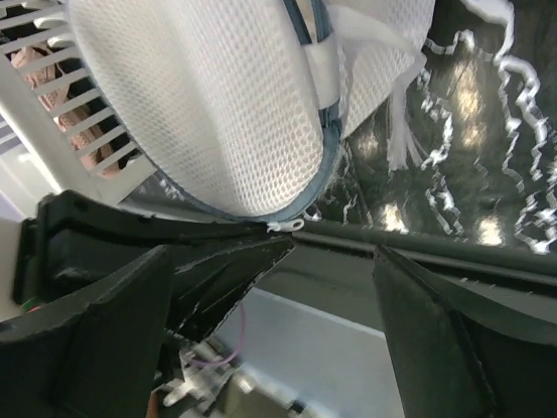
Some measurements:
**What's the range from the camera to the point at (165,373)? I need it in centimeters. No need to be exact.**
It's roughly 20 cm from the lens.

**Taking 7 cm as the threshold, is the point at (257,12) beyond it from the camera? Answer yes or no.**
Yes

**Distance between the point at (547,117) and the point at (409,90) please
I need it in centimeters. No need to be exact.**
Looks like 8 cm.

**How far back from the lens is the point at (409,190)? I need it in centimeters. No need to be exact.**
Looks like 32 cm.

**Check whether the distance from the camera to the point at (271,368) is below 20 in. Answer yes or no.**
No

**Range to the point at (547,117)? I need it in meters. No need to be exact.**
About 0.22 m from the camera.

